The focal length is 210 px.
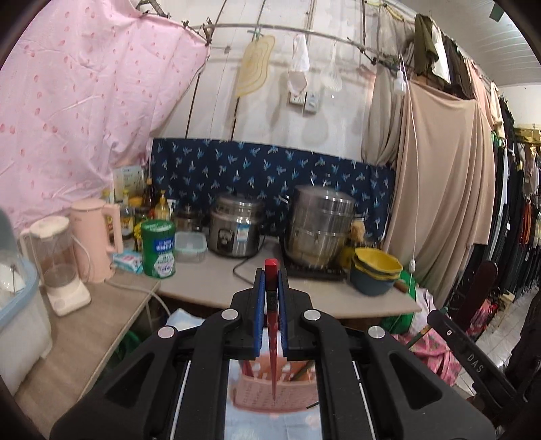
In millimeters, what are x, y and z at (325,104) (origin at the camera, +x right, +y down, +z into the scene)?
(332, -703, 1108)

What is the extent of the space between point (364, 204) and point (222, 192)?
0.804 m

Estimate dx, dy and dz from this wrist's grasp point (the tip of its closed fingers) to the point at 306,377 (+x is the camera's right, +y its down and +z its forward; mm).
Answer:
(67, 260, 172)

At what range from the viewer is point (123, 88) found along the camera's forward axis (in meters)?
0.616

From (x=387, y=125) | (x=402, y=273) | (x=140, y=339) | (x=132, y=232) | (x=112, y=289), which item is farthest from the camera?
(x=402, y=273)

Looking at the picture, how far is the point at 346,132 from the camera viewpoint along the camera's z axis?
1.161 metres

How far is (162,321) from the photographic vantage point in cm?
73.1

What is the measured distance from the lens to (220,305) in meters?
0.606

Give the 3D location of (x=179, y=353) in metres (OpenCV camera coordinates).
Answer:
(-0.035, 0.051, 0.062)

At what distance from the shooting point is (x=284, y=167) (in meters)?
1.082

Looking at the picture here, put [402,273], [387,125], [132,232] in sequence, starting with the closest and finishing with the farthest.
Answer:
[132,232]
[387,125]
[402,273]

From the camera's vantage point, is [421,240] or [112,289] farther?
[421,240]

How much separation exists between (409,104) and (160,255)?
1.430 metres

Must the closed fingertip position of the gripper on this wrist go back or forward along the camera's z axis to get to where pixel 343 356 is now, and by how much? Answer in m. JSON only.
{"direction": "back", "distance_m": 0.076}

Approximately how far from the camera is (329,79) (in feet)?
2.890

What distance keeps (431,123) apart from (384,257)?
88.0 cm

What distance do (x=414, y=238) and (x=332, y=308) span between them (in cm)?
77.9

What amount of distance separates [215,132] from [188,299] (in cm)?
93.3

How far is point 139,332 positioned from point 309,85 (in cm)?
153.6

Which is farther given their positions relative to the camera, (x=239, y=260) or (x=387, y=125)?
(x=387, y=125)

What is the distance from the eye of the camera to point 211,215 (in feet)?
2.921

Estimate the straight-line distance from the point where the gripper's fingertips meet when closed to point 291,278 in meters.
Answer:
0.743

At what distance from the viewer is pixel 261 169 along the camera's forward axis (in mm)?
1082

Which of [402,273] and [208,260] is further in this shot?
[402,273]

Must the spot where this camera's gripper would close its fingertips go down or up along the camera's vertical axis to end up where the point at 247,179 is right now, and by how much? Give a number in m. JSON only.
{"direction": "up", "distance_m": 0.250}

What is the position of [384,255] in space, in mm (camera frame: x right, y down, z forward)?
(539, 169, 879)

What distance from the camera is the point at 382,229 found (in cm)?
107.6
